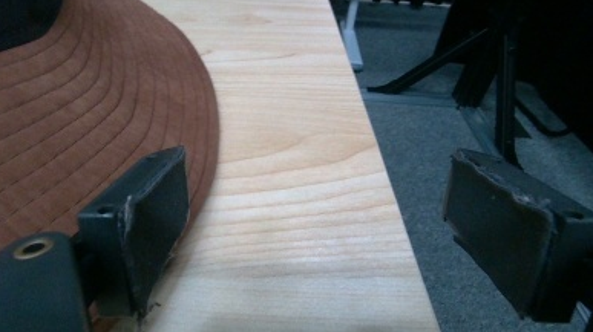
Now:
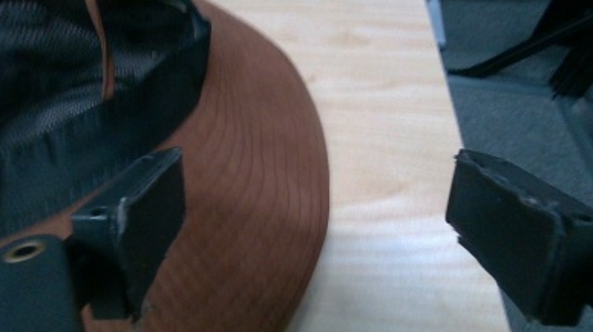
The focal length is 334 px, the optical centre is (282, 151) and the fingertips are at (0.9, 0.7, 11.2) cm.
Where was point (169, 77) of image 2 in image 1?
out of view
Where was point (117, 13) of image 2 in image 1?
out of view
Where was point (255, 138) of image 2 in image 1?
[126, 92]
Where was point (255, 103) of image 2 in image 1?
[134, 64]
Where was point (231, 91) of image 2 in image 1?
[100, 46]
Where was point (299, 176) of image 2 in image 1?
[182, 134]
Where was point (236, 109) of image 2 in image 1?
[105, 64]
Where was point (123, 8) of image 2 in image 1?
out of view
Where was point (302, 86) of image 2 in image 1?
[195, 55]
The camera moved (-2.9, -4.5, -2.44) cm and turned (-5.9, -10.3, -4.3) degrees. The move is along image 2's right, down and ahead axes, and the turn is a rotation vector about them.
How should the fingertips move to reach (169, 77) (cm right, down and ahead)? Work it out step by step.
In image 1: out of view, so can't triangulate
Depth by eye ≈ 16.5 cm
Right of the camera = (x - centre x) × depth / focal length = (169 - 282) × 16.5 / 334 = -5.6 cm
Down from the camera = (y - centre y) × depth / focal length = (77 - 151) × 16.5 / 334 = -3.7 cm
Offset = (right, down, depth) - fingertips = (-5.6, -3.7, 16.5) - (0.9, 0.7, 11.2) = (-6.5, -4.4, 5.3) cm
Between the fingers? no
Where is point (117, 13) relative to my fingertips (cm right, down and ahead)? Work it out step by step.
In image 1: out of view, so can't triangulate
Depth by eye ≈ 25.2 cm
Right of the camera ≈ -12.6 cm
Down from the camera ≈ -10.5 cm
Offset = (right, down, depth) - fingertips = (-12.6, -10.5, 25.2) - (0.9, 0.7, 11.2) = (-13.5, -11.2, 14.0) cm
Between the fingers? no
